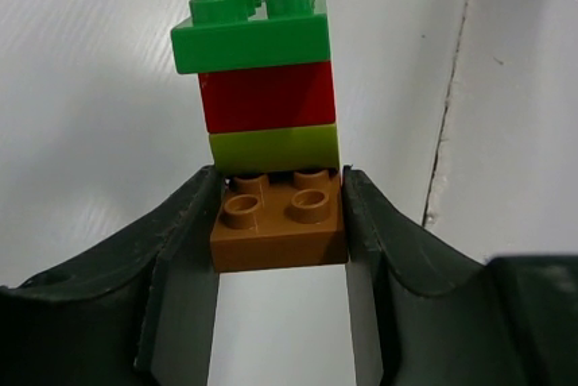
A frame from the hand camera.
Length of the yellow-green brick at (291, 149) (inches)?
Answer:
Approx. 1.2 inches
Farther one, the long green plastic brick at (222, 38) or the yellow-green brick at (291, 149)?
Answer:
The yellow-green brick
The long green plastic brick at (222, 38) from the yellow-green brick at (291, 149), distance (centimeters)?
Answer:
Approx. 3.6 centimeters
